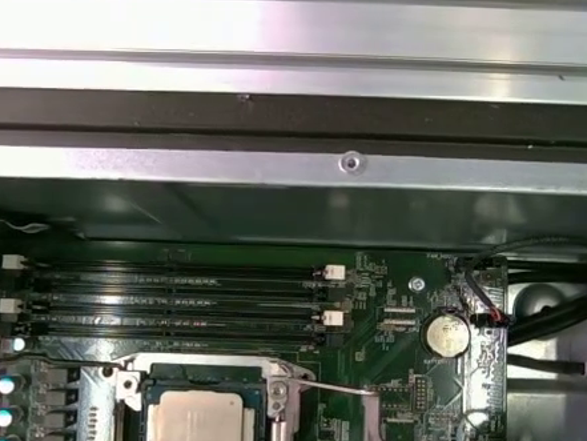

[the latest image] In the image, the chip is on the left.
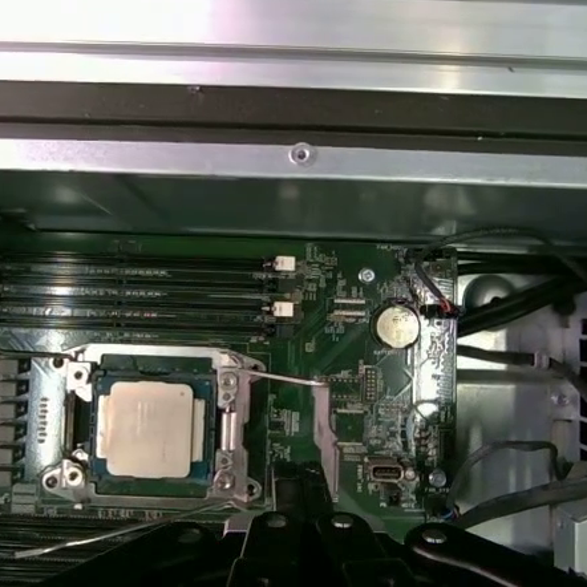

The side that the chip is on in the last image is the left.
